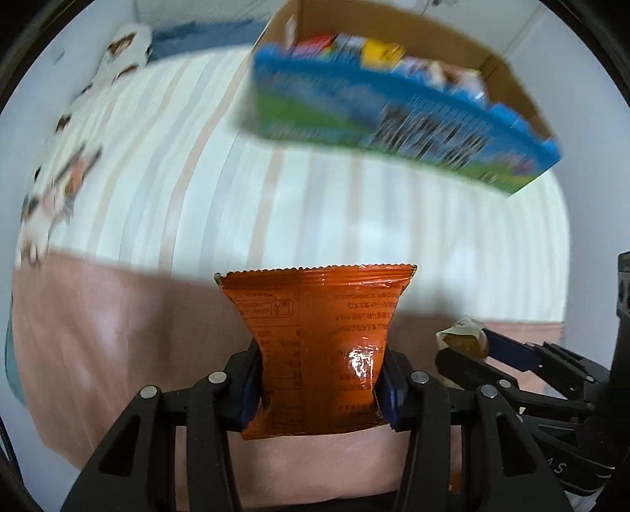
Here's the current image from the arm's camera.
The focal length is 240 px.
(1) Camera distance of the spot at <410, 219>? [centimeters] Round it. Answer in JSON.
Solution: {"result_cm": 21}
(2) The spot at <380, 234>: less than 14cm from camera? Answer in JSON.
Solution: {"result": false}
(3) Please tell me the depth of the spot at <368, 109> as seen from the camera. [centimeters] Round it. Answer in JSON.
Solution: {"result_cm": 15}
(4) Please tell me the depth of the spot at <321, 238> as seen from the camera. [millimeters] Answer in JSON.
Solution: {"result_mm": 204}
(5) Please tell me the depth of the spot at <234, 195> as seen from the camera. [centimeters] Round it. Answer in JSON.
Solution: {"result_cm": 20}
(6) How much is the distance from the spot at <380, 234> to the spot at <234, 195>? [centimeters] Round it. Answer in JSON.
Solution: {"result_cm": 14}
